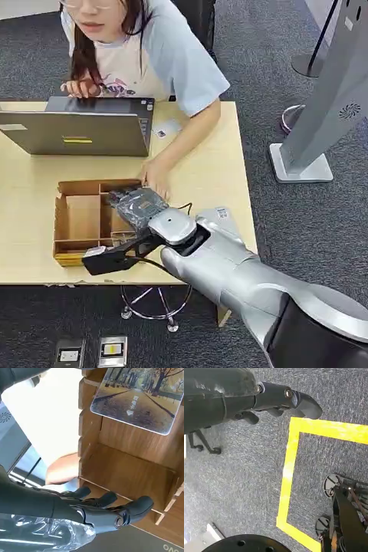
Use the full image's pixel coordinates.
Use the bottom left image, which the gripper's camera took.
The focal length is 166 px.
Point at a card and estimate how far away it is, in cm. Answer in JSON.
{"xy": [142, 394], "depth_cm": 12.3}
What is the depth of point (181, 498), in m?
0.209
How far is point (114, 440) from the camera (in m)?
0.207
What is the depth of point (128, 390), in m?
0.126
